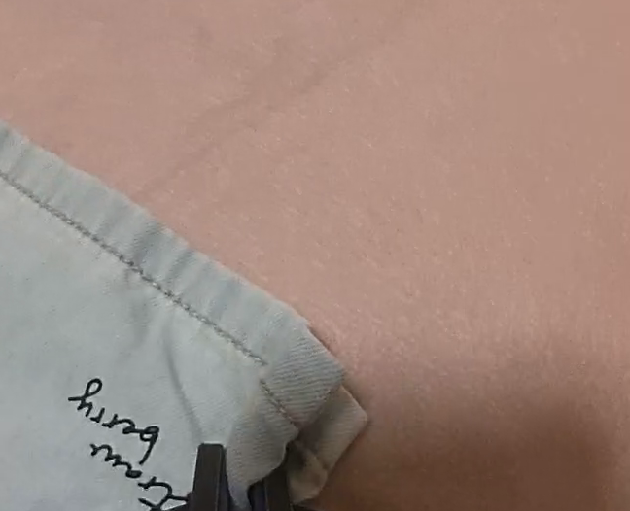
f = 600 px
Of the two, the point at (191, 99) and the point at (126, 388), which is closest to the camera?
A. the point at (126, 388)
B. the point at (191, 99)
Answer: A.
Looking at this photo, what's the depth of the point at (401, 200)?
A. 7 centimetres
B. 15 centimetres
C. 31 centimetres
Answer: B.
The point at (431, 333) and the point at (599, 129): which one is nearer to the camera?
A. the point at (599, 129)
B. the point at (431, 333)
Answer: B.
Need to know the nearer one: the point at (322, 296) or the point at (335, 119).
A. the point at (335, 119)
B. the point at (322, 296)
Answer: B.
